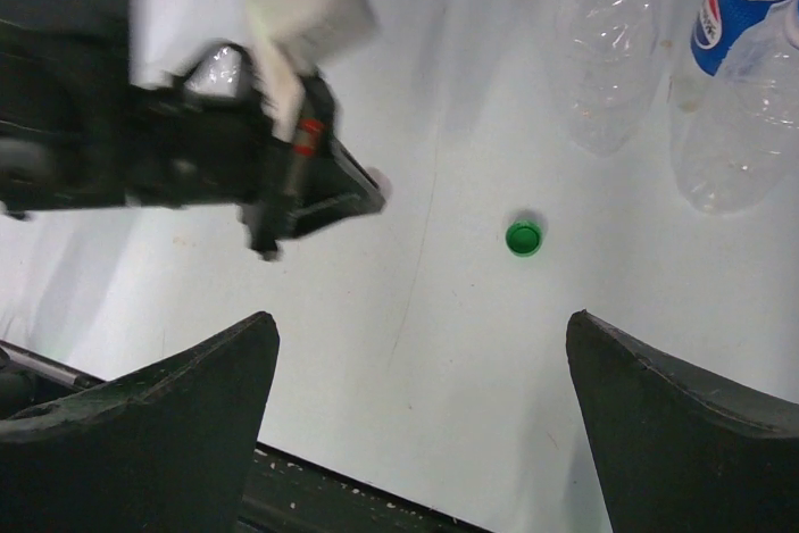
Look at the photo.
Input: When the green cap at 523,234 is moved to the labelled bottle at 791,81, does it go right or left in the photo?
Output: Right.
Input: From the camera's point of view, does the labelled bottle need to move closer or farther to get to the green cap at 523,234?
Output: Farther.
Input: Compared to the green cap at 523,234, is the labelled bottle down or up on screen?
Output: Up.
